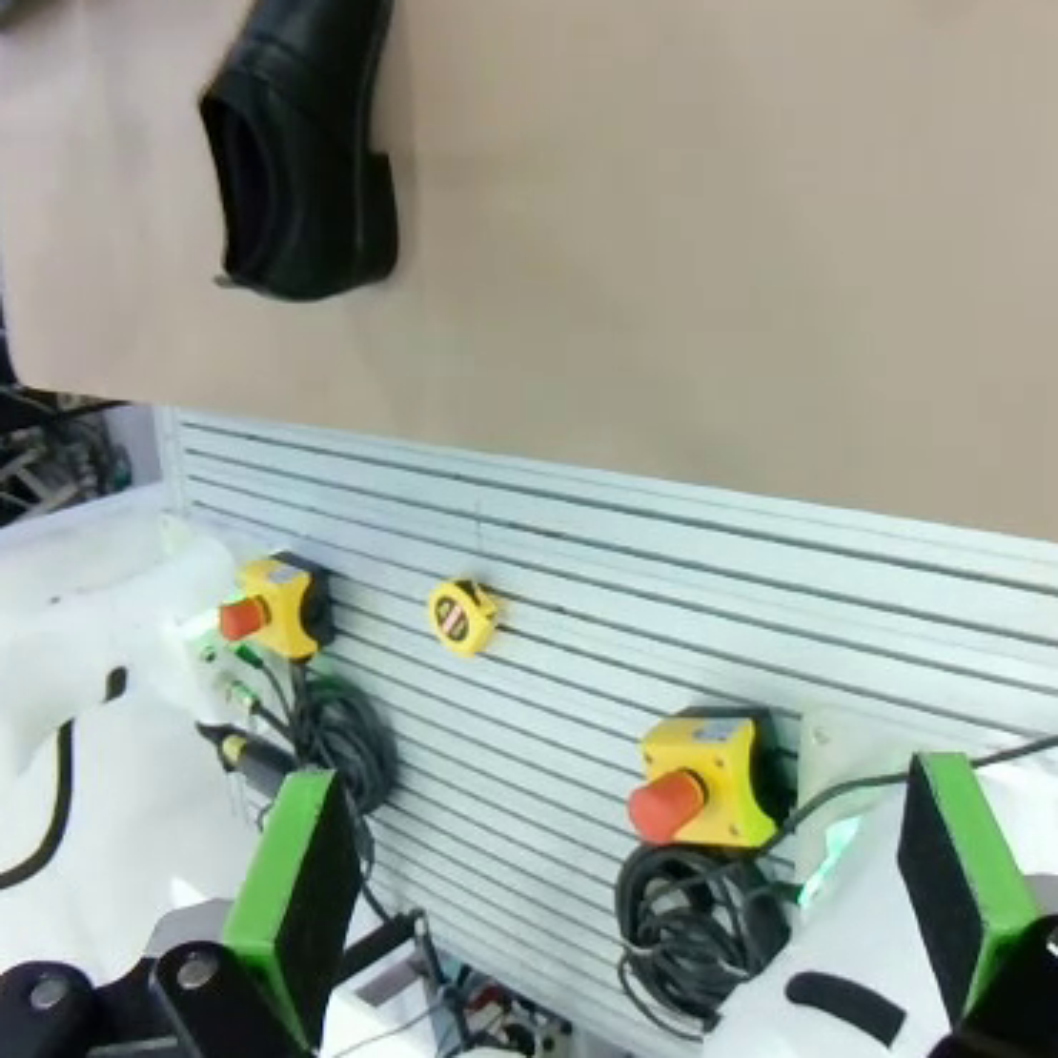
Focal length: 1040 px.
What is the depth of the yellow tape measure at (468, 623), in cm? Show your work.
Real span: about 6.2 cm
Edge pixels: (436, 590), (488, 643)
Span in pixels = sqrt((488 - 436)^2 + (643 - 590)^2) = 74 px
Depth = focal length * real span / span in pixels = 1040 * 6.2 / 74 = 87.1 cm
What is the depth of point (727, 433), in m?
0.480
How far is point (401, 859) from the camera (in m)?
1.032
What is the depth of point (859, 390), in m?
0.432
